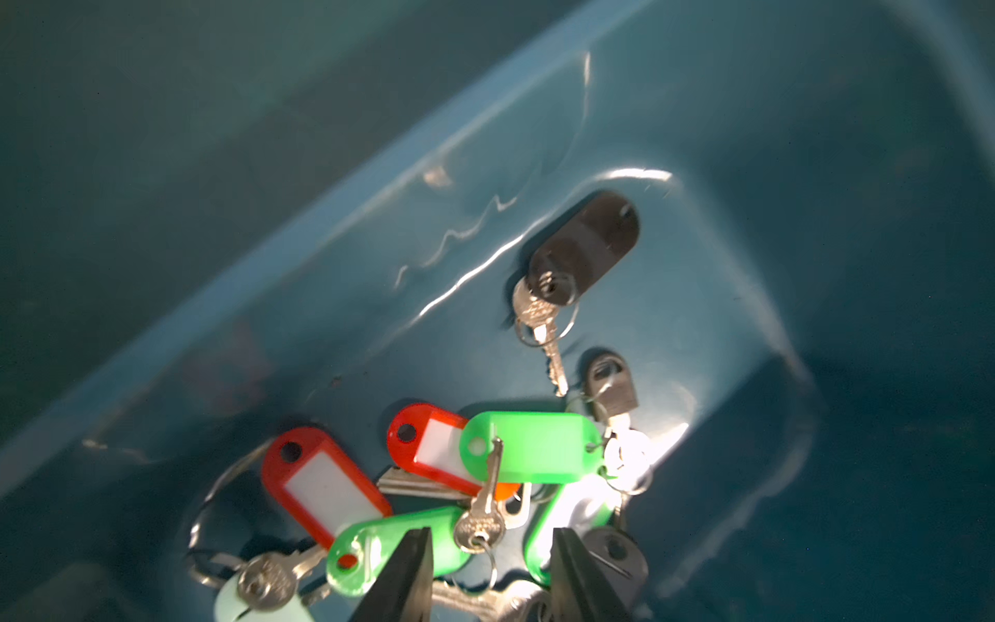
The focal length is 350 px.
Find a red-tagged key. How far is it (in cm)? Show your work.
Position in the image: (312, 478)
Edge pixels: (276, 439), (354, 523)
Span in pixels = sqrt((354 - 276)^2 + (523 - 439)^2) = 115 px
Physical span: about 3.5 cm
Distance = focal length * physical span / span in pixels = 350 * 3.5 / 115 = 10.7 cm
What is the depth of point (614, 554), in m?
0.121
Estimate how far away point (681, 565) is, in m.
0.131
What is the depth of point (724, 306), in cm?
12.8
